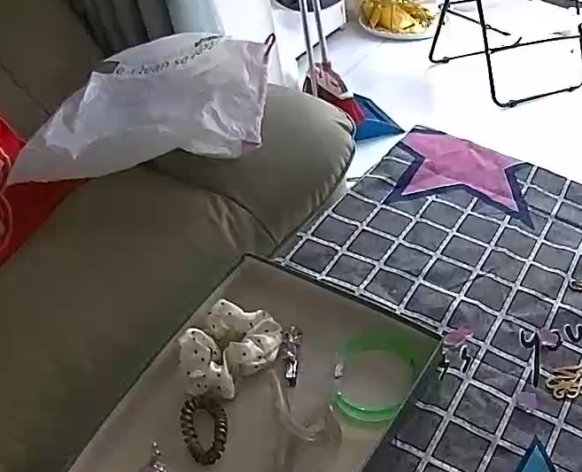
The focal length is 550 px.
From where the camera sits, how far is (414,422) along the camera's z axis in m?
0.408

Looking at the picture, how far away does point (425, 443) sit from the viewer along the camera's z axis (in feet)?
1.294

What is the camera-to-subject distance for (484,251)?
0.530m

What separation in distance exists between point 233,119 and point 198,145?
0.062 metres

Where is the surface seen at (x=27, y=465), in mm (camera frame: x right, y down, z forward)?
(-344, 263, 589)

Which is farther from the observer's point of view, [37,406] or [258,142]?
[258,142]

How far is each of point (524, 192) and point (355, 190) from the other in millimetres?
194

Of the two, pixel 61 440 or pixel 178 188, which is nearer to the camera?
pixel 61 440

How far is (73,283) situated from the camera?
736 millimetres

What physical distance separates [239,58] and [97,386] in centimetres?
51.3

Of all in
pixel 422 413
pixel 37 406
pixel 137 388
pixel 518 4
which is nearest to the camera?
pixel 422 413

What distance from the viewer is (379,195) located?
0.612m

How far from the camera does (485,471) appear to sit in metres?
0.370

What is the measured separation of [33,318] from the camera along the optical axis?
712 mm

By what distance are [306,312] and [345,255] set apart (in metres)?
0.084

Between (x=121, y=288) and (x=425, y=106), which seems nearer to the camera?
(x=121, y=288)

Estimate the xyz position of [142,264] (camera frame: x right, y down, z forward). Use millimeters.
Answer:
(-202, 32, 727)

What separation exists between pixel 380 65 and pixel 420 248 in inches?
64.70

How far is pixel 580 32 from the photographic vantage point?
1.695 metres

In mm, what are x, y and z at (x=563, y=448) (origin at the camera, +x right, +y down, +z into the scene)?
(216, 161, 369)

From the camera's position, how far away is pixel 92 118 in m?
0.865

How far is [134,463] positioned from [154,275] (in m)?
0.324

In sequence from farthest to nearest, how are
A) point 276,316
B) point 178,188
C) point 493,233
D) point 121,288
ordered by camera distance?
1. point 178,188
2. point 121,288
3. point 493,233
4. point 276,316
